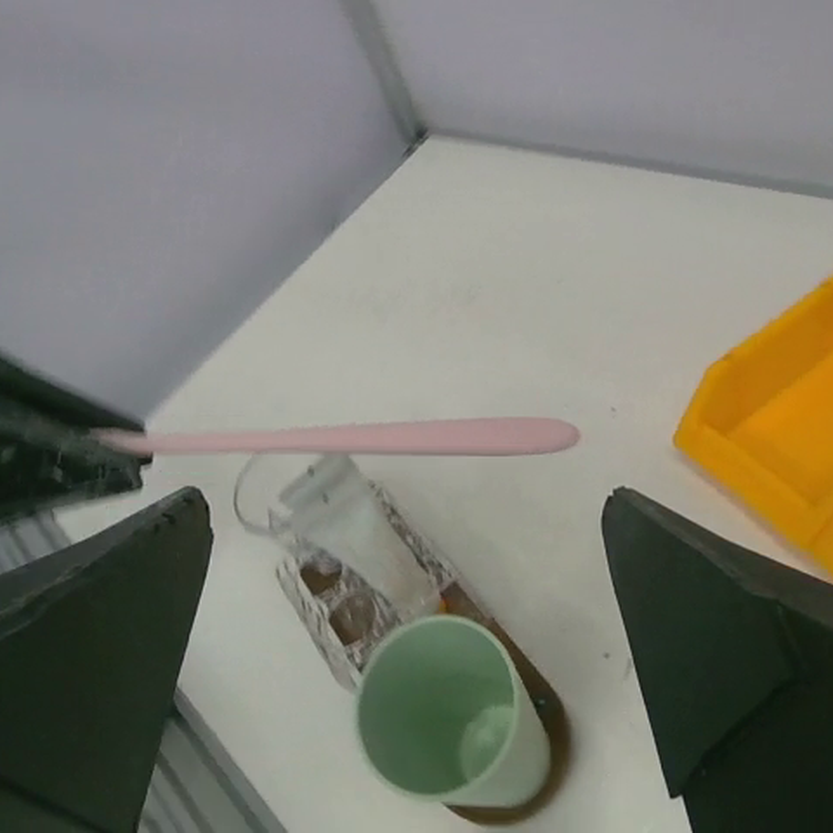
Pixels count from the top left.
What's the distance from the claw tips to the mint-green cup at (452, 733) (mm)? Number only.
331
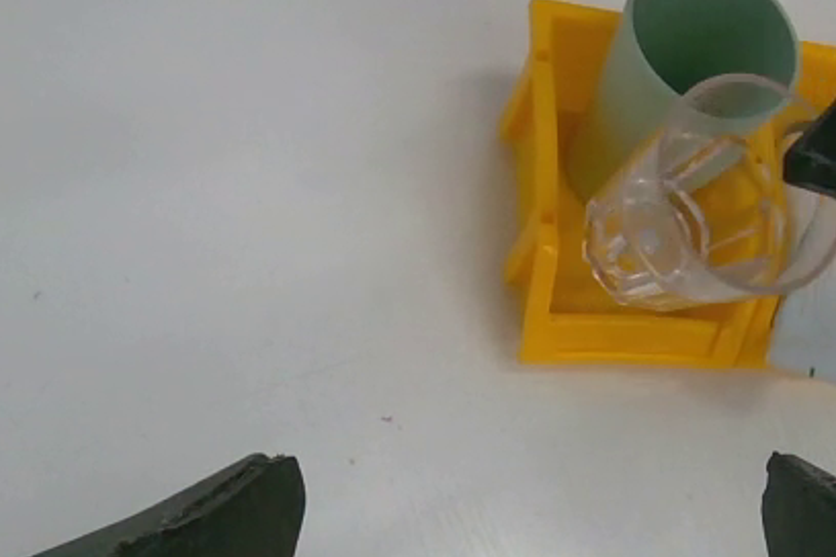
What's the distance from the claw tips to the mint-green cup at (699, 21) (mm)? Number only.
327
